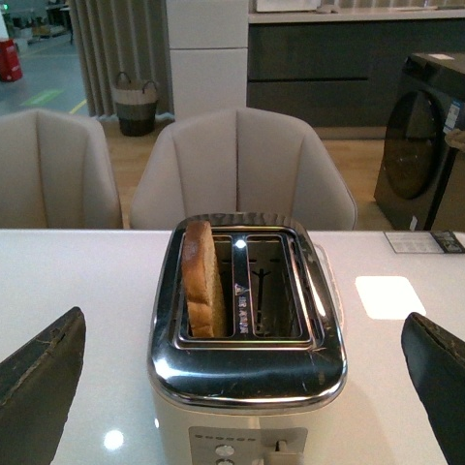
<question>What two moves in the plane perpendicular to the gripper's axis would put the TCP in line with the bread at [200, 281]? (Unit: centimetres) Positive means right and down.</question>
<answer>[-1.7, 10.9]</answer>
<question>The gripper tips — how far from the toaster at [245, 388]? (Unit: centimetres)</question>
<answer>17.5</answer>
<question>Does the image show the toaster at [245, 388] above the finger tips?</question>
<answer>no</answer>
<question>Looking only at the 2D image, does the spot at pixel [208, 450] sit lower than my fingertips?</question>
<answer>yes</answer>
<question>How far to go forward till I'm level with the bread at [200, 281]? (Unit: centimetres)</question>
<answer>16.5</answer>
